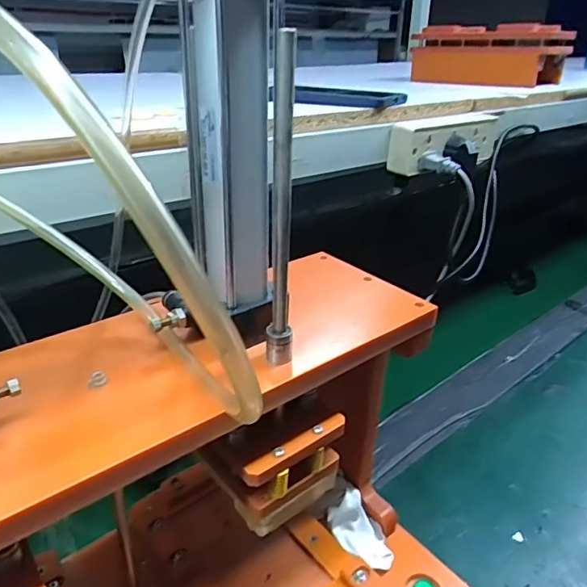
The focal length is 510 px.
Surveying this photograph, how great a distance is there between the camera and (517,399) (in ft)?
2.77

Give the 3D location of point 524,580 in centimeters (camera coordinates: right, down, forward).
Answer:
(25.5, 31.6, 55.9)

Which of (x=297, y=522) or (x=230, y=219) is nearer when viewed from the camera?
(x=230, y=219)

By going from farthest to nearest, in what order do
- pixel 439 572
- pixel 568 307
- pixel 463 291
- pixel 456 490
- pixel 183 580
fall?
pixel 463 291
pixel 568 307
pixel 456 490
pixel 439 572
pixel 183 580

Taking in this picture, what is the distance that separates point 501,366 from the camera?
942mm

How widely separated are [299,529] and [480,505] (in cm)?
32.8

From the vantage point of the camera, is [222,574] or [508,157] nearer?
[222,574]

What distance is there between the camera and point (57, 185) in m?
0.33

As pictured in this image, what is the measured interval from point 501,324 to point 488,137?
80.8 cm

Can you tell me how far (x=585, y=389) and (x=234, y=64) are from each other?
879mm

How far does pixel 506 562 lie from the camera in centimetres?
57.1

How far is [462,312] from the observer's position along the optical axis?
1381 millimetres

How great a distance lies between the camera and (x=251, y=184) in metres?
0.26

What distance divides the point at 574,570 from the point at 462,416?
0.26m

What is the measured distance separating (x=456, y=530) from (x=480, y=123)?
47.4cm

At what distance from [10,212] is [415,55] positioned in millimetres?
858

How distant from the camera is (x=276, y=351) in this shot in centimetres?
28.4

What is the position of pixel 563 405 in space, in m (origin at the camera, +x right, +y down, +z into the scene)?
(0.444, 0.184, 0.830)

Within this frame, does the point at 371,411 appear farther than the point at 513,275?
No

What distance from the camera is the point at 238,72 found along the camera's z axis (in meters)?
0.23

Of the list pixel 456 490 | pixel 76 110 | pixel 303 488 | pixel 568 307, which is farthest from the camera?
pixel 568 307

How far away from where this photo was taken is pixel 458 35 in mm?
889

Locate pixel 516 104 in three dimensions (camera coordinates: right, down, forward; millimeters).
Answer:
(304, -258, 685)
